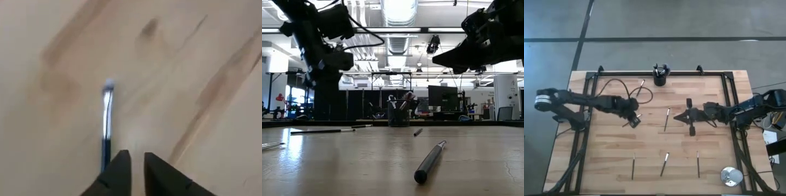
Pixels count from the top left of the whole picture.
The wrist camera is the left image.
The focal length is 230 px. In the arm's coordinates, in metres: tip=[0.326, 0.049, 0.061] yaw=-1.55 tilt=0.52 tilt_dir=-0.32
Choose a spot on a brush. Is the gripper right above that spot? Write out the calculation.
Brush: at (106, 126)
Where the gripper would land: (119, 158)
Gap right in the picture ≈ -0.010 m
Gap up in the picture ≈ 0.022 m
Picture right, in the arm's axes = (cos(yaw), sin(yaw)) = (cos(-1.55), sin(-1.55)) = (0.021, -1.000)
Picture up, in the arm's axes = (-sin(yaw), cos(yaw)) = (1.000, 0.021)
Move = gap right × picture right + gap up × picture up = -0.010 × (0.021, -1.000) + 0.022 × (1.000, 0.021) = (0.022, 0.010) m
New position = tip + move = (0.326, 0.049) + (0.022, 0.010) = (0.348, 0.059) m
Length of the move = √(0.022² + 0.010²) = 0.024 m
Lined up (within 0.02 m)? 0.024 ≥ 0.02, so no
